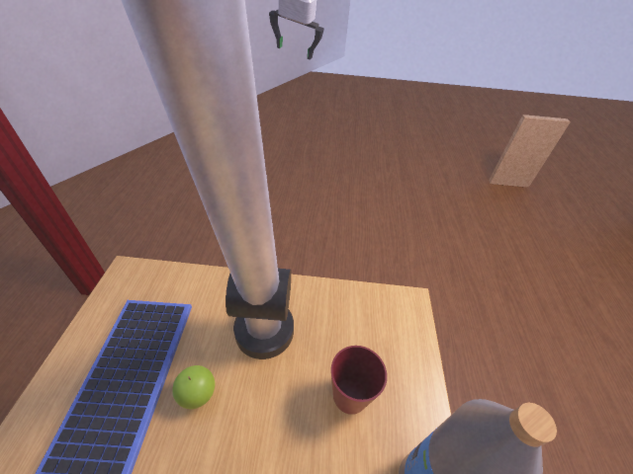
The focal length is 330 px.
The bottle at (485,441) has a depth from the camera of 0.306 m.
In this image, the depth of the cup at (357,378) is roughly 0.593 m.
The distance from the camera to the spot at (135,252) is 1.949 m.
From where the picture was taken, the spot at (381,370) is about 0.526 m away.
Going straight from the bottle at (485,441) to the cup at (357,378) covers 0.305 m.
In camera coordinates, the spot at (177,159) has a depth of 2.645 m.
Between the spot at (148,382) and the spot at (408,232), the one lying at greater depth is the spot at (408,232).
